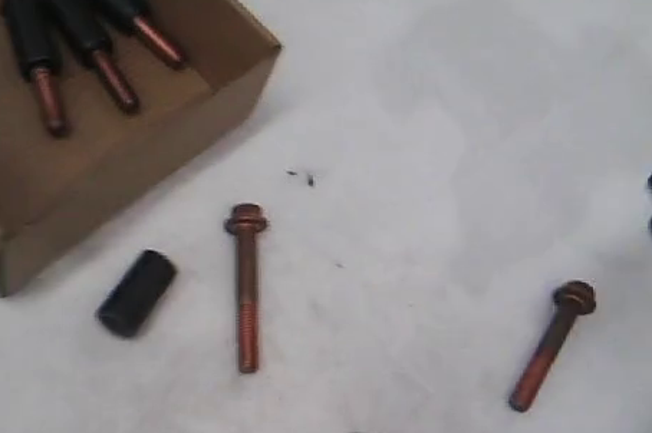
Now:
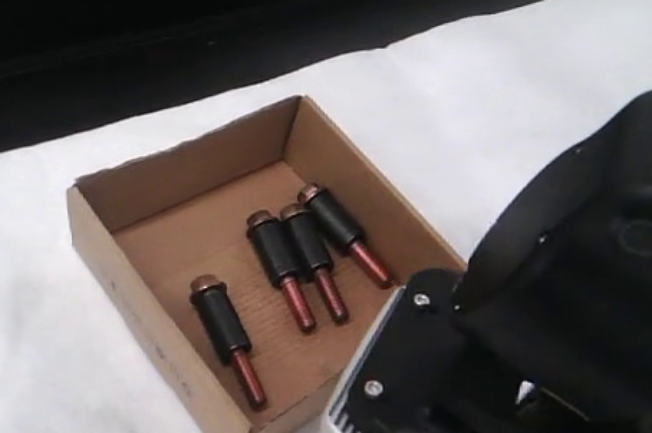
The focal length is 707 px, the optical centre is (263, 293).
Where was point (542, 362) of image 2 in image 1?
moved
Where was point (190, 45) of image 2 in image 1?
out of view
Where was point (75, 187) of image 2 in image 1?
out of view
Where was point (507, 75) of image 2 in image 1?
out of view
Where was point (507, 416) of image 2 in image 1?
moved
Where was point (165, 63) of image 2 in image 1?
out of view
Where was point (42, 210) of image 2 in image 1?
out of view
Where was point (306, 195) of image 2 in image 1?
out of view
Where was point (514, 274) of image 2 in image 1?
moved
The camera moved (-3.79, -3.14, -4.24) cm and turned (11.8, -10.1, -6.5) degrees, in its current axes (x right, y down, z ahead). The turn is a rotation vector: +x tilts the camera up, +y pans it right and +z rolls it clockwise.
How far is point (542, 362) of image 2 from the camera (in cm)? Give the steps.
In image 1: it moved, so can't triangulate
Depth ≈ 17.0 cm
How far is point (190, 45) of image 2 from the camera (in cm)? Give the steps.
In image 1: out of view, so can't triangulate
Depth ≈ 48.0 cm
